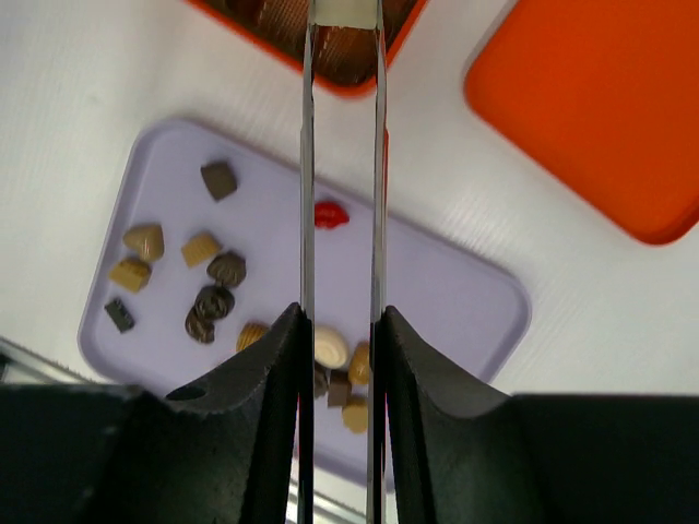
Q: Jaw opening for the tan heart? (in cm)
A: 2.8 centimeters
Q: What's the 3D distance the tan heart at pixel [144, 239] to the orange gridded box at pixel [273, 24]?
1: 28.7 centimeters
2: 17.2 centimeters
A: 2: 17.2 centimeters
